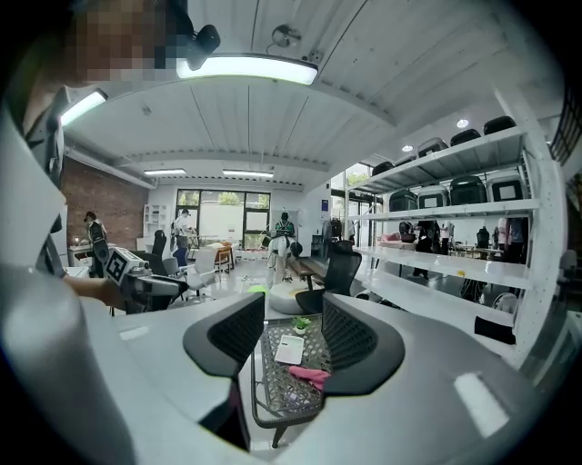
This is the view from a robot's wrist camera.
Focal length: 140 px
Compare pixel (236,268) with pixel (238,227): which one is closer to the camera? pixel (236,268)
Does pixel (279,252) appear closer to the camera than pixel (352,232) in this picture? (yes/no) yes
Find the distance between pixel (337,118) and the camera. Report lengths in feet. 5.3
